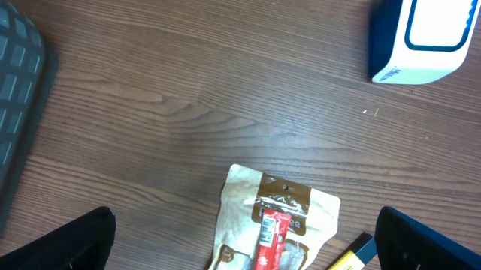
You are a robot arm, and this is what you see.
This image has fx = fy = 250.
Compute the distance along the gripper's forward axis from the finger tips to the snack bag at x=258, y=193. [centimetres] 18.0 cm
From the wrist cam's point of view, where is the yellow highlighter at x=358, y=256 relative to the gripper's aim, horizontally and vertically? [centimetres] 15.1 cm to the right, 20.6 cm down
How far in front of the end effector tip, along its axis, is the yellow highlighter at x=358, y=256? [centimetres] 14.2 cm
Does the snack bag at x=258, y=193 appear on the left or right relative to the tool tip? right
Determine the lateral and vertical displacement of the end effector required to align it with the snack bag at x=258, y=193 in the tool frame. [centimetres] 2.1 cm to the right, 13.5 cm down
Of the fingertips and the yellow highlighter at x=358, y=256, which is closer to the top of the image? the fingertips
